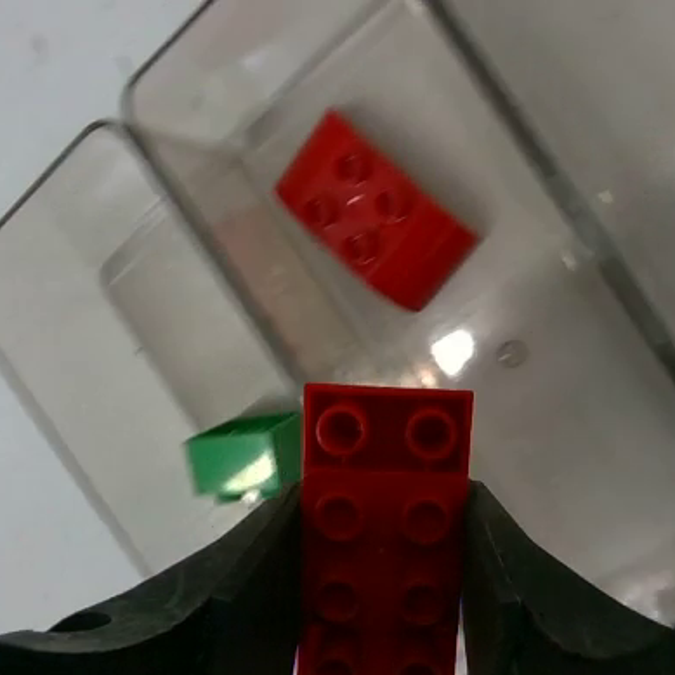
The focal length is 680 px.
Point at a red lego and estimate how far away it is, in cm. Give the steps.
Pixel: (346, 191)
Opposite edges: (301, 152), (444, 280)
Apparent span = √((444 - 301)² + (280 - 152)²) = 192 px
Real span ≈ 5.8 cm
Depth = focal length × real span / apparent span = 680 × 5.8 / 192 = 20.5 cm
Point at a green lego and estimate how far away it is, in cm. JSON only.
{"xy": [245, 455], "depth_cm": 21.4}
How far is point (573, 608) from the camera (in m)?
0.081
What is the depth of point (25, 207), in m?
0.259
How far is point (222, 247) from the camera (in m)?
0.238
